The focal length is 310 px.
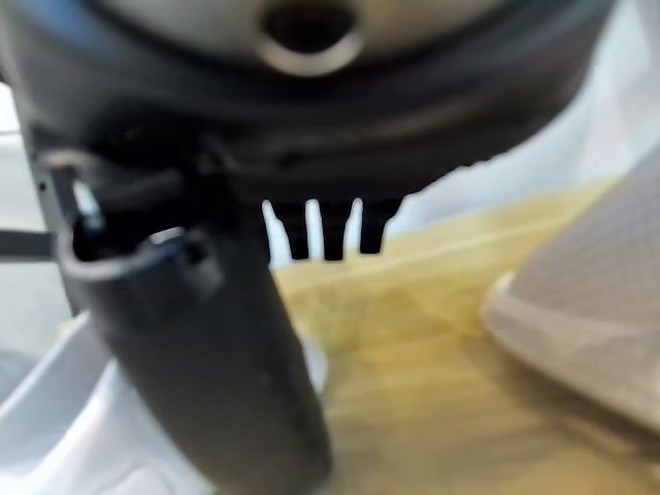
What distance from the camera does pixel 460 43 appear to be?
0.04 metres

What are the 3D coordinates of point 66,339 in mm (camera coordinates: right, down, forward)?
(-115, 35, 136)

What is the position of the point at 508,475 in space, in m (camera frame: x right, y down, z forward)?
(0.043, 0.052, 0.074)

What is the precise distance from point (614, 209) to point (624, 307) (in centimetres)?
3.0

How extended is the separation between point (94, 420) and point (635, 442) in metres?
0.14

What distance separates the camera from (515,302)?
0.12 meters

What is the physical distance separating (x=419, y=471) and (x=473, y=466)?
0.046 feet

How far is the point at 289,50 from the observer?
0.136ft

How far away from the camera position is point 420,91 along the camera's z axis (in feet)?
0.15

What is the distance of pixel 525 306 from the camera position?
0.377ft

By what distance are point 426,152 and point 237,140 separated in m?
0.03

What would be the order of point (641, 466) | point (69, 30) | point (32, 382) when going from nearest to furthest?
1. point (69, 30)
2. point (641, 466)
3. point (32, 382)

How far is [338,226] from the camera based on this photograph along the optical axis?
105 mm

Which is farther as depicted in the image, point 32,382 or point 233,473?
point 32,382

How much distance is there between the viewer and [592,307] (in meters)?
0.08

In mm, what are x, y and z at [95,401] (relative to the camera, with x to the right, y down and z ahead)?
(-64, 39, 85)

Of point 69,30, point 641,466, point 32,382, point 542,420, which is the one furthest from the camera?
point 32,382

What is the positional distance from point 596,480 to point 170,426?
91mm

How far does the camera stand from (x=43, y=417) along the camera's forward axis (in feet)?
0.39

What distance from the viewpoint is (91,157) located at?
49 millimetres

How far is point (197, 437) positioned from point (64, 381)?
0.356 ft

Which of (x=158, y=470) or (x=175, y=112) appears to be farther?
(x=158, y=470)

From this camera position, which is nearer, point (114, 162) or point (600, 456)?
point (114, 162)
